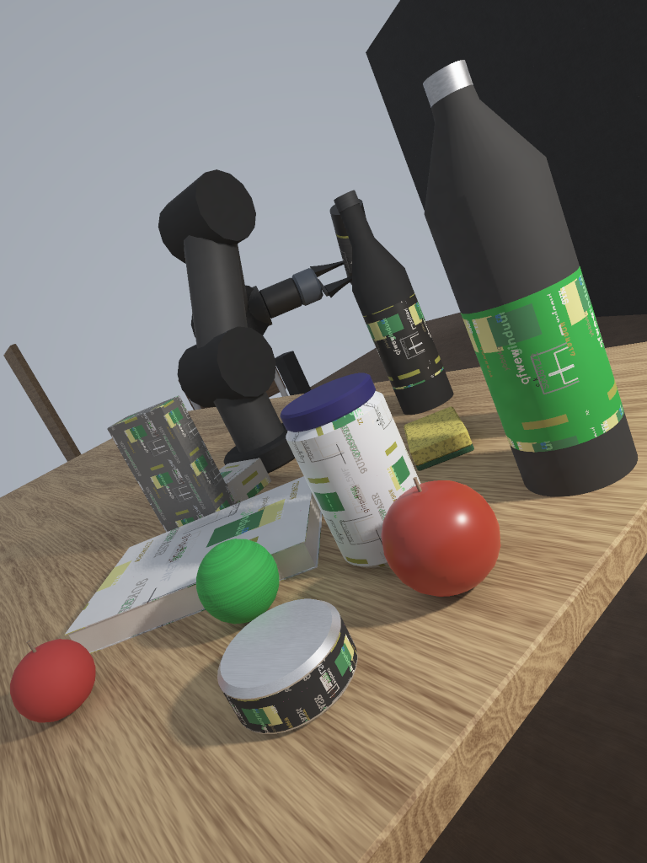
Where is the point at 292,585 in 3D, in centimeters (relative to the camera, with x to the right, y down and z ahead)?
(-2.6, 13.2, 48.3)

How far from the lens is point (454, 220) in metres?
0.381

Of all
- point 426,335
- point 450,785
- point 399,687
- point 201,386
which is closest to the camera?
point 450,785

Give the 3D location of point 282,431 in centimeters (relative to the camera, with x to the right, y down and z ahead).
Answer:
(-6.2, 0.1, 85.7)

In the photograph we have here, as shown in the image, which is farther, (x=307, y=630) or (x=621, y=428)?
(x=621, y=428)

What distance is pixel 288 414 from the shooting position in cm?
43.0

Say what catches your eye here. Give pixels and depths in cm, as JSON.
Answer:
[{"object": "jar", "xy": [350, 461], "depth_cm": 41.7}, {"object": "book", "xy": [177, 554], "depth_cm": 58.8}]

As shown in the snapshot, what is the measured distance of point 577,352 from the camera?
0.393 m

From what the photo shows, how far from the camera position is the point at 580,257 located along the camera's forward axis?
363.4 cm

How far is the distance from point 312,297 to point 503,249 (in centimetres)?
70.3

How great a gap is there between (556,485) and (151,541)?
1.504 feet

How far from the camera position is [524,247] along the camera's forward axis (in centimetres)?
37.2

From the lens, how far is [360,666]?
0.352 m

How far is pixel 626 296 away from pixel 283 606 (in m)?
3.696

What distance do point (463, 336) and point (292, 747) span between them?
4903 millimetres

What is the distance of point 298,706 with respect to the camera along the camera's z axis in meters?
0.318

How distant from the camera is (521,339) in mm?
393

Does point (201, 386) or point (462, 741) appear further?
point (201, 386)
